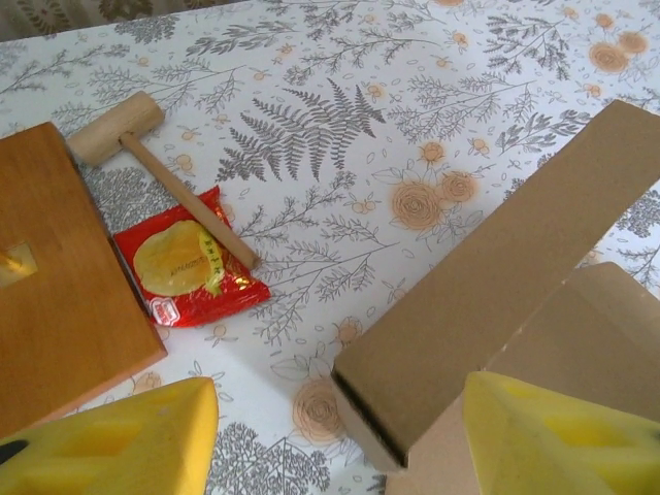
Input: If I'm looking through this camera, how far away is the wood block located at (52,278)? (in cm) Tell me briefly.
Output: Depth: 27 cm.
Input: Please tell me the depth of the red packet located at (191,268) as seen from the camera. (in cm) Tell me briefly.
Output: Roughly 27 cm.
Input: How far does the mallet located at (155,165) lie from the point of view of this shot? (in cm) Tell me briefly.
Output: 30 cm or so.
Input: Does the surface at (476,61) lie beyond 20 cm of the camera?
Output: yes
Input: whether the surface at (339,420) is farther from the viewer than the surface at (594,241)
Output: yes
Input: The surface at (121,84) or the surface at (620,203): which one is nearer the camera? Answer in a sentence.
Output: Pretty sure it's the surface at (620,203).
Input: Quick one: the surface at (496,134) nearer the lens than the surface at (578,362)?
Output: no
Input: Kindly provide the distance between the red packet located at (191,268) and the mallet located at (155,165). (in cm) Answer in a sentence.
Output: I'd say 9 cm.
